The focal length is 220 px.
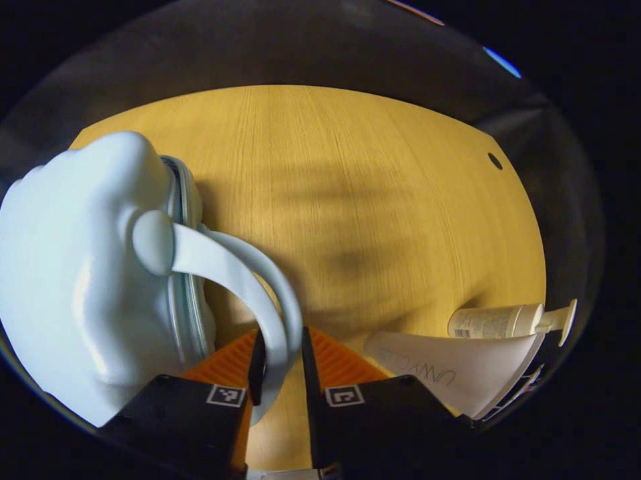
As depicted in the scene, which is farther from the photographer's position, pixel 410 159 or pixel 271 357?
pixel 410 159

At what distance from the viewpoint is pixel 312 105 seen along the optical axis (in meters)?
0.285

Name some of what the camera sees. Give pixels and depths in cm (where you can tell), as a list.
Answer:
- curved suitcase handle (248, 274): 9.9 cm
- white tube (451, 374)
- pale blue hard-shell suitcase (77, 287)
- wooden table (365, 187): 25.2 cm
- white pump bottle (494, 321)

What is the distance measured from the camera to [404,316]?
8.43 inches

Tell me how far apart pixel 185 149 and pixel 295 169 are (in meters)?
0.152

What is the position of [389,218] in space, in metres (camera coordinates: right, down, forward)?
(0.084, -0.029, 0.246)

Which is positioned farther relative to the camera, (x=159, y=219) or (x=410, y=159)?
(x=410, y=159)

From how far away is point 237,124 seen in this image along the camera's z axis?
0.245 m

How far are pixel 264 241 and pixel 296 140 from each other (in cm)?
16.2

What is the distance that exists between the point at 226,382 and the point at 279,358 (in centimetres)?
4.0

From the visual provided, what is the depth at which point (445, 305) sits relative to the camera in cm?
23.2

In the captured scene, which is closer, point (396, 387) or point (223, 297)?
point (396, 387)

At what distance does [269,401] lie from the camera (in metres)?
0.091

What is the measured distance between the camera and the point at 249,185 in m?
0.219

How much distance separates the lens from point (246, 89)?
0.272 m

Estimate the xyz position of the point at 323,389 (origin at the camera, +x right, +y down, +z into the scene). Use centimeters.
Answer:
(0.5, 6.9, 6.8)

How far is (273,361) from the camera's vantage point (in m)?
0.100

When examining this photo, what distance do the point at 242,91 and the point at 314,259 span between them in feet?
1.131
